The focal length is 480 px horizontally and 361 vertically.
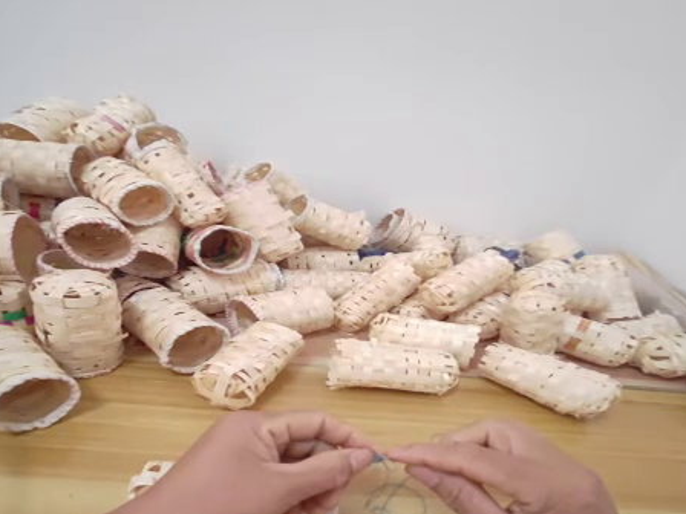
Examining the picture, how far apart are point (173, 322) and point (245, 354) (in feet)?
0.24

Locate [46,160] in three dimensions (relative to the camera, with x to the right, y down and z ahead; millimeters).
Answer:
(-284, -119, 463)

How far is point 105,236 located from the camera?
1.616 ft

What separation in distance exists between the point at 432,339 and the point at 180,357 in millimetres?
250

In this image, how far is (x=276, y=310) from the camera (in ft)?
1.55

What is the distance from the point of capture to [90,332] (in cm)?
36.9

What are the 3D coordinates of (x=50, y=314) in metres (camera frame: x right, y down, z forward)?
(-0.225, 0.060, 0.351)

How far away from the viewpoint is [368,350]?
0.42 metres

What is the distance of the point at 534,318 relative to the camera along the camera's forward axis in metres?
0.48

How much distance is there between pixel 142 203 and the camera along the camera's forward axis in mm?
507

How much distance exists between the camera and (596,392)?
1.351 feet

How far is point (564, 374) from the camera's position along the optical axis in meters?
0.43

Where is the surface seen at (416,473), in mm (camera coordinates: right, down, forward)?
(37, 146, 229)

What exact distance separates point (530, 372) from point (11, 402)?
43.4 cm

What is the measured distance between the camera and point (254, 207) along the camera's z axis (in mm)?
532
